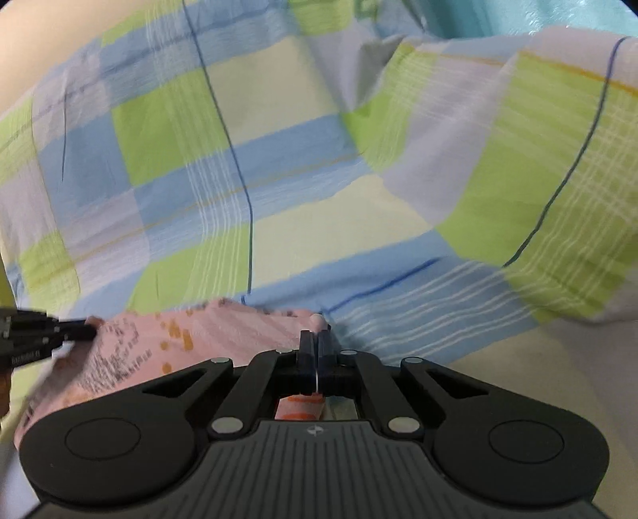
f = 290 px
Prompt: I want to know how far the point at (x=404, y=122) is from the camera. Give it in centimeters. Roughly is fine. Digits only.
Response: 30

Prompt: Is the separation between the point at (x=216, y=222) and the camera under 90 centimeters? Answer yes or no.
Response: Yes.

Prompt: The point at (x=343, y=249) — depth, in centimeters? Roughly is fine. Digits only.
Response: 26

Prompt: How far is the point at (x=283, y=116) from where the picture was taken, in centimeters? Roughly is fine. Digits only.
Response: 40

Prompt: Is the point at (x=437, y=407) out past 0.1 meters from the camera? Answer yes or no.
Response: No.

